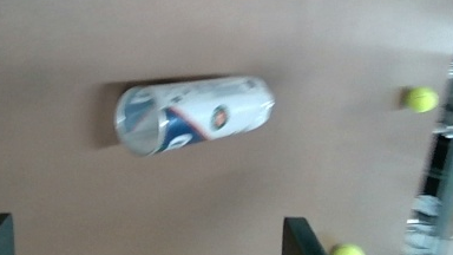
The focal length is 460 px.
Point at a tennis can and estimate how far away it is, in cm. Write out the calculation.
Position in the image: (195, 115)
Opposite edges: (190, 80), (198, 141)
Span in the image = √((198 − 190)² + (141 − 80)²) = 62 px
True span ≈ 7.3 cm
Depth = focal length × true span ÷ span in the image = 460 × 7.3 ÷ 62 = 54.2 cm
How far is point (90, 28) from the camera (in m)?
0.47
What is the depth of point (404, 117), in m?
1.25
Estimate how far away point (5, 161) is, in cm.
43.4
